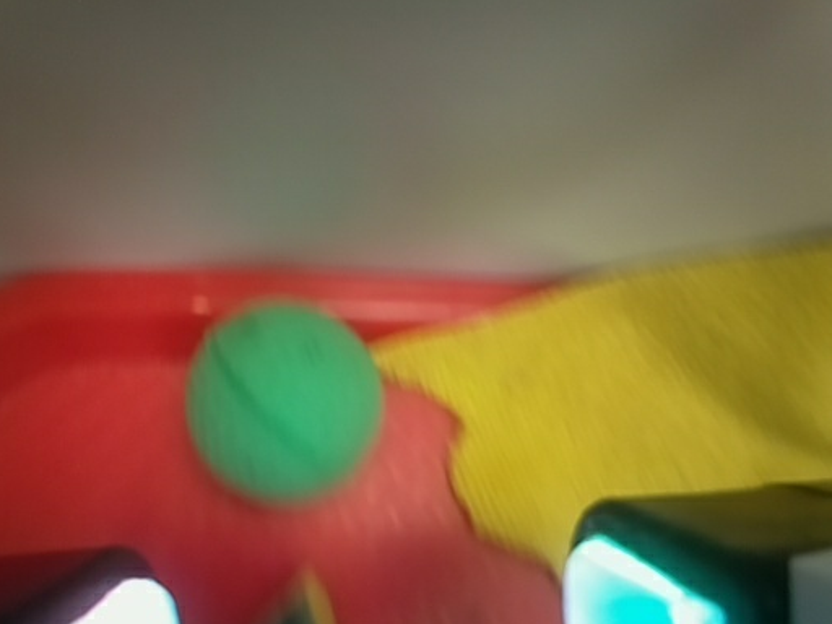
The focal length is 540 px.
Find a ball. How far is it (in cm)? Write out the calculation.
Position in the image: (285, 403)
Opposite edges: (285, 303), (285, 502)
Span in pixels = 502 − 303 = 199 px
Physical span ≈ 3.9 cm
Depth = focal length × physical span ÷ span in pixels = 540 × 3.9 ÷ 199 = 10.6 cm
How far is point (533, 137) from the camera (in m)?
0.09
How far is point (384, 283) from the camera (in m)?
0.13
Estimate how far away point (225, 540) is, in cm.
12.2
